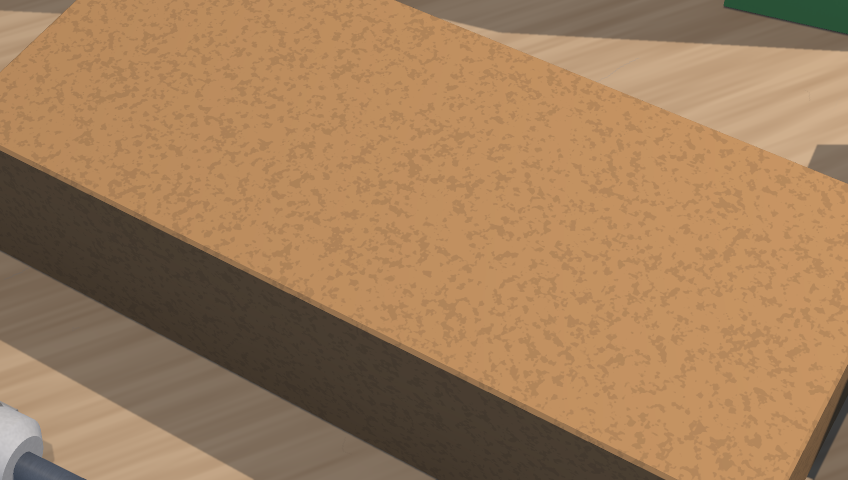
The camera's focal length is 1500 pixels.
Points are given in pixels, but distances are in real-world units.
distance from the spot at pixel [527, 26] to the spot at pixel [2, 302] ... 167 mm
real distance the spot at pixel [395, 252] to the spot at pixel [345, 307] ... 18 mm
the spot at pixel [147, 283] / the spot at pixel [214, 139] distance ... 39 mm
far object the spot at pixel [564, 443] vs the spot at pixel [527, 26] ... the spot at pixel [527, 26]
